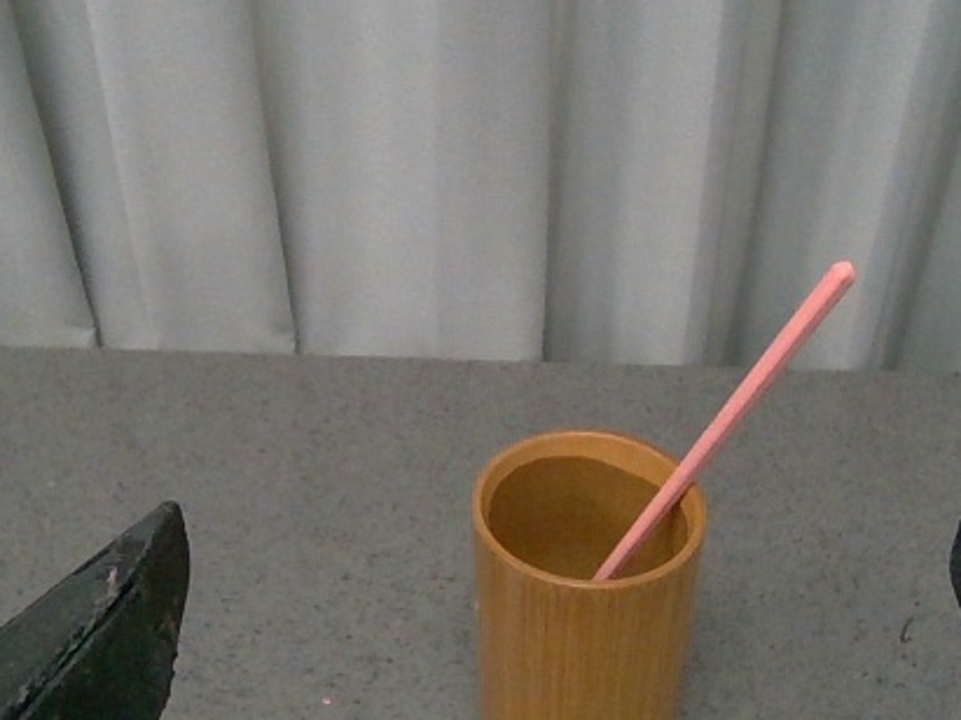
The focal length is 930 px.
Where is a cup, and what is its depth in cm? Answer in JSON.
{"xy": [581, 658], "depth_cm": 31.3}
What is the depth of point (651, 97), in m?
0.564
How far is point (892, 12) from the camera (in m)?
0.535
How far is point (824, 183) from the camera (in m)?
0.606
